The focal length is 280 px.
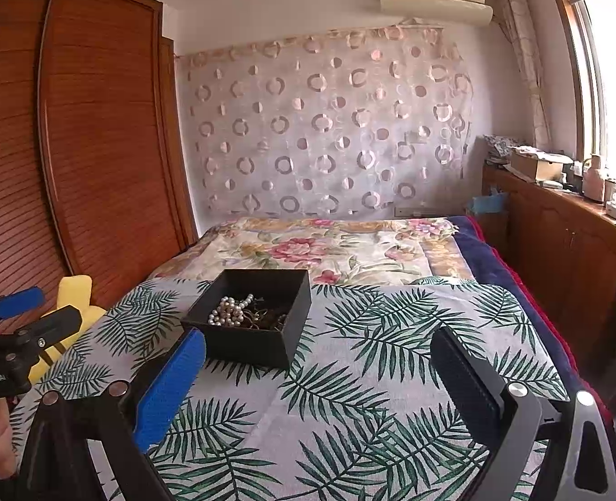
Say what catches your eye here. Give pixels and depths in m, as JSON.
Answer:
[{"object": "pearls", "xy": [228, 309], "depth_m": 0.351}, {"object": "box", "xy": [252, 341], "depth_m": 0.276}]

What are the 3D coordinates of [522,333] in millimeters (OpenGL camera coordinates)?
(270, -105, -263)

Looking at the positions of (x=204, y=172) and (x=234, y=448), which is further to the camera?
(x=204, y=172)

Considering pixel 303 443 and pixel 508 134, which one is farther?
pixel 508 134

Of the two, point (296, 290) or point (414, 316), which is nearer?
point (414, 316)

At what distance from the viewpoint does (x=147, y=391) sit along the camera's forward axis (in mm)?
65

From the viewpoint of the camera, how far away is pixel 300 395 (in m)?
0.253

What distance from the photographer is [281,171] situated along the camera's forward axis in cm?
215.7

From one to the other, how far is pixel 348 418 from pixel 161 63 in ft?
5.376

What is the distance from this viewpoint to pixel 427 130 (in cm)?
182.3

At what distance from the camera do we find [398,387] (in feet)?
0.804

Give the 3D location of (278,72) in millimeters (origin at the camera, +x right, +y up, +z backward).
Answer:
(-236, 1369, -1831)

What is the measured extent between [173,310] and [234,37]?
90.48 inches

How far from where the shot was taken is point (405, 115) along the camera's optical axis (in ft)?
5.956

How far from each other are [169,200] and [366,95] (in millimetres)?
1538

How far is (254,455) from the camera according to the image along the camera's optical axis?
0.628 feet

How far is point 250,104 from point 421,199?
1.554m

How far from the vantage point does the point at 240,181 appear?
224.3 cm
